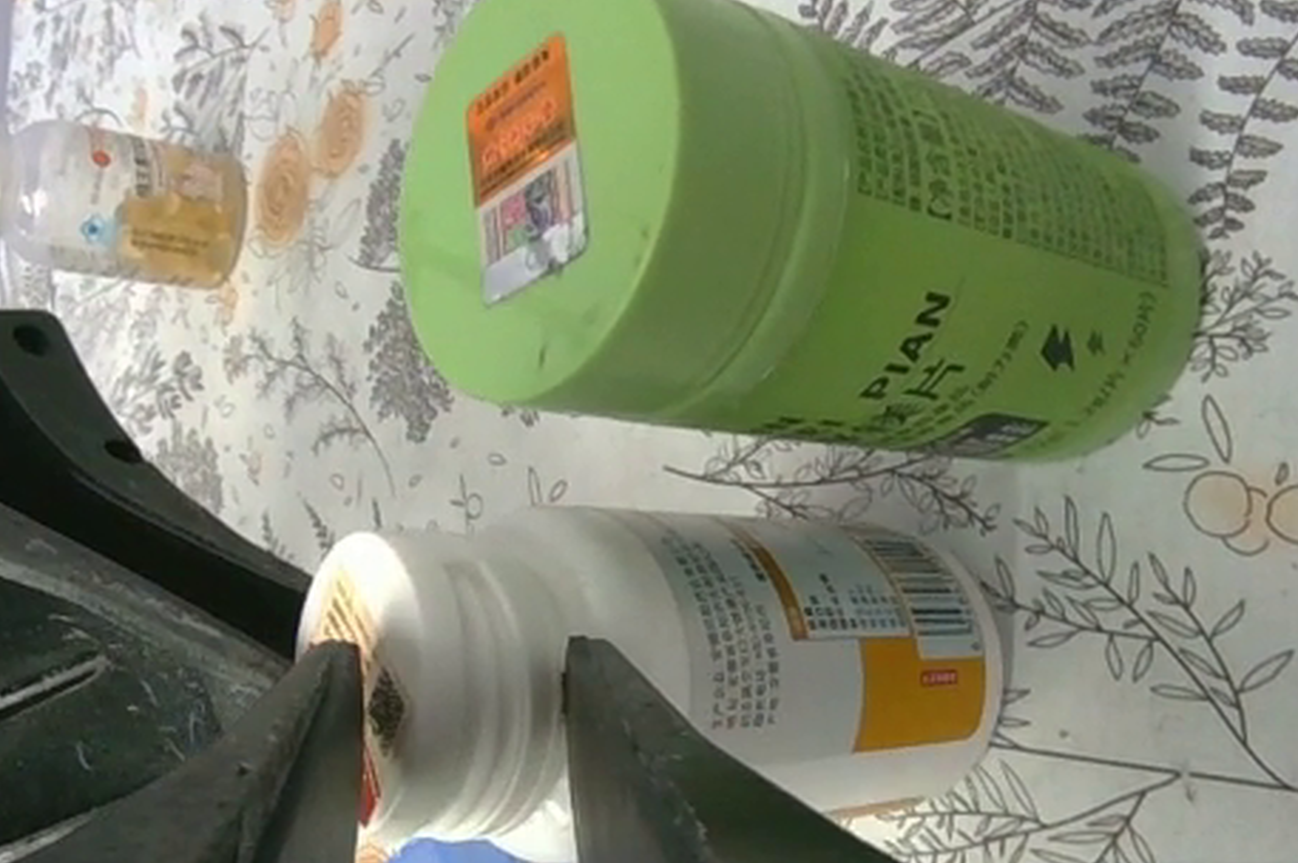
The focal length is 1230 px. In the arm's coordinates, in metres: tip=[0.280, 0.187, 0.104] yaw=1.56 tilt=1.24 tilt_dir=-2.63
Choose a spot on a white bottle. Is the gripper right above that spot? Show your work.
White bottle: at (805, 628)
Spot straight below the gripper: (462, 667)
Gap right in the picture ≈ 0.007 m
Gap up in the picture ≈ 0.005 m
Picture right, in the arm's axes = (cos(yaw), sin(yaw)) = (cos(1.56), sin(1.56)) = (0.011, 1.000)
Picture up, in the arm's axes = (-sin(yaw), cos(yaw)) = (-1.000, 0.011)
Move = gap right * picture right + gap up * picture up = 0.007 * (0.011, 1.000) + 0.005 * (-1.000, 0.011) = (-0.005, 0.007) m
Goal = tip + move = (0.280, 0.187) + (-0.005, 0.007) = (0.275, 0.194) m
Length of the move = sqrt((-0.005)^2 + 0.007^2) = 0.009 m
Lined up (within 0.02 m)? 0.009 < 0.02, so yes
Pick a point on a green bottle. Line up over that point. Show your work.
Green bottle: at (745, 234)
Spot straight below the gripper: (462, 667)
Gap right in the picture ≈ 0.043 m
Gap up in the picture ≈ 0.044 m
Picture right, in the arm's axes = (cos(yaw), sin(yaw)) = (cos(1.56), sin(1.56)) = (0.011, 1.000)
Picture up, in the arm's axes = (-sin(yaw), cos(yaw)) = (-1.000, 0.011)
Move = gap right * picture right + gap up * picture up = 0.043 * (0.011, 1.000) + 0.044 * (-1.000, 0.011) = (-0.044, 0.043) m
Goal = tip + move = (0.280, 0.187) + (-0.044, 0.043) = (0.236, 0.230) m
Length of the move = sqrt((-0.044)^2 + 0.043^2) = 0.062 m
Already lined up (within 0.02 m)? 0.062 >= 0.02, so no
